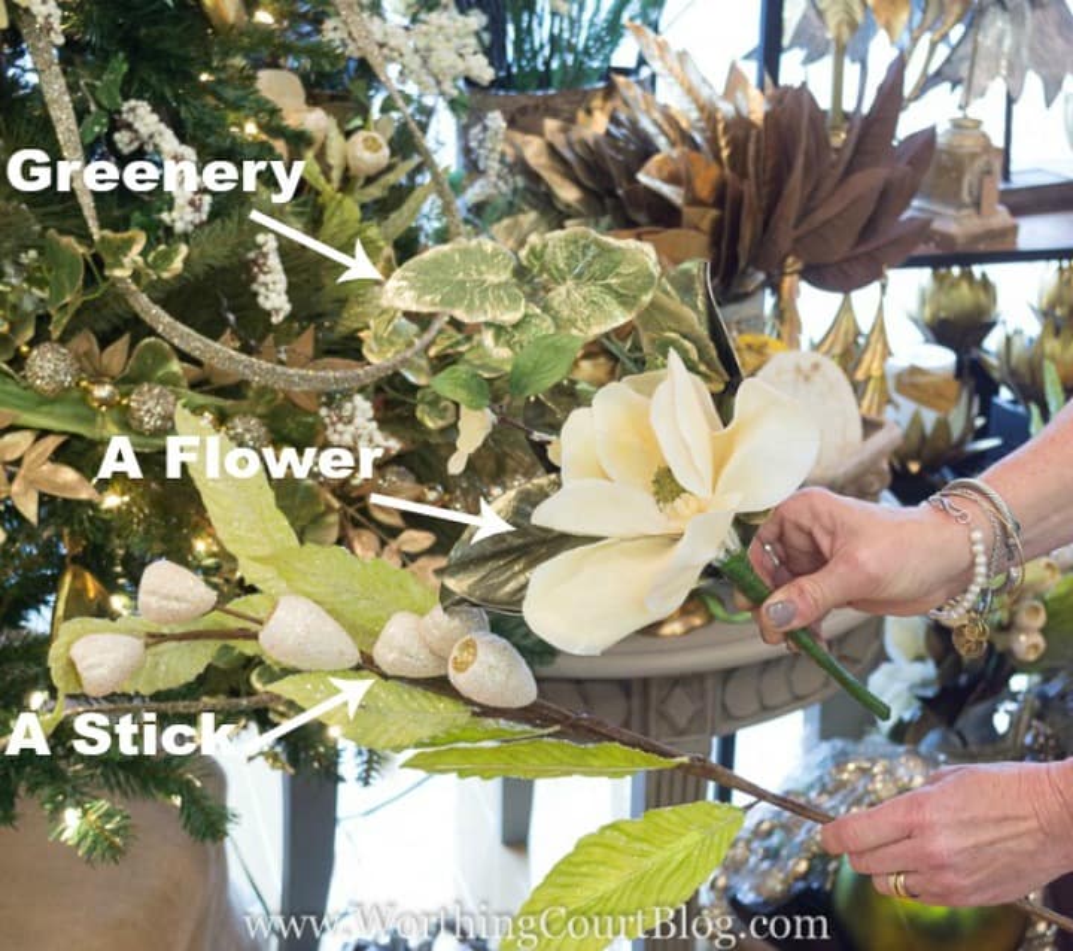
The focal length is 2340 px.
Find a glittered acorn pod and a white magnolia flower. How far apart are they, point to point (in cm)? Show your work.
Glittered acorn pod: at (307, 637), depth ~ 131.8 cm
White magnolia flower: at (657, 498), depth ~ 125.9 cm
Offset in the image plane ~ 21.0 cm
Depth offset = 131.8 - 125.9 = 5.9 cm
Distance = sqrt(offset in the image plane**2 + depth offset**2) = sqrt(21.0**2 + 5.9**2) = 21.8 cm
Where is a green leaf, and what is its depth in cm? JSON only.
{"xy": [540, 760], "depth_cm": 126.3}
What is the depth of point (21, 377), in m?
1.75
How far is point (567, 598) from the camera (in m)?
1.25
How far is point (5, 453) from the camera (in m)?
1.72
